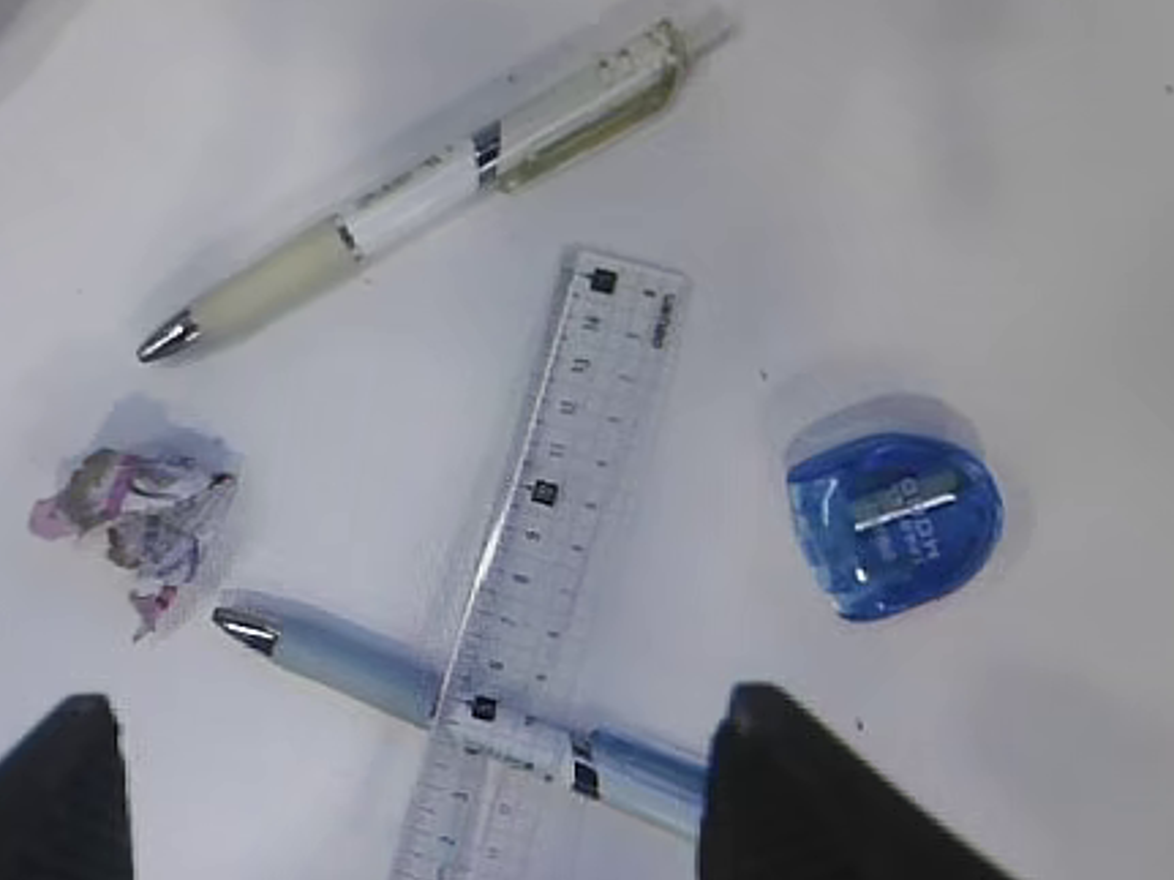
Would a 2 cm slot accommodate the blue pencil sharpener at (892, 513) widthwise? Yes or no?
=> No.
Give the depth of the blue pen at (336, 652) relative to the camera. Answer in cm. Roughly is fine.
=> Approx. 30 cm.
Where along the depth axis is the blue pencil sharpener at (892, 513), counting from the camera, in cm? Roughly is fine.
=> Approx. 29 cm.
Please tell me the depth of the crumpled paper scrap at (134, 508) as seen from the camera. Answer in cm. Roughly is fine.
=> Approx. 29 cm.
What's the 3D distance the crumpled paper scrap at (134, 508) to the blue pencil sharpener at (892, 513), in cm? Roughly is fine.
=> Approx. 16 cm.
